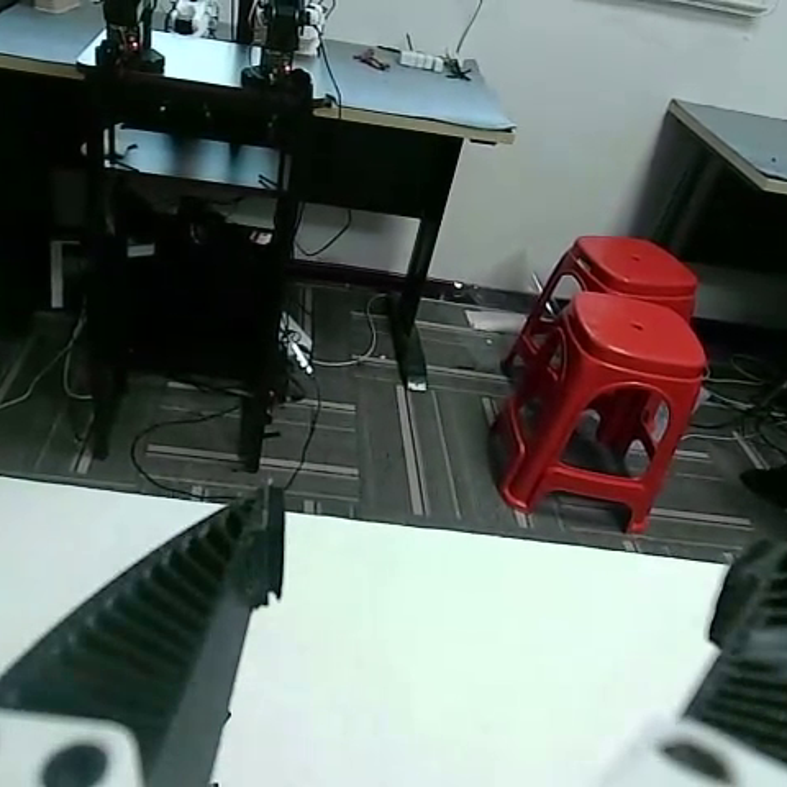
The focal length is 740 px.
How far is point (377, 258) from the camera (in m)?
2.348
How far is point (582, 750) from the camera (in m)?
0.471
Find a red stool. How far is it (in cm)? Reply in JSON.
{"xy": [628, 353], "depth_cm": 152.2}
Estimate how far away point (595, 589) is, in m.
0.578
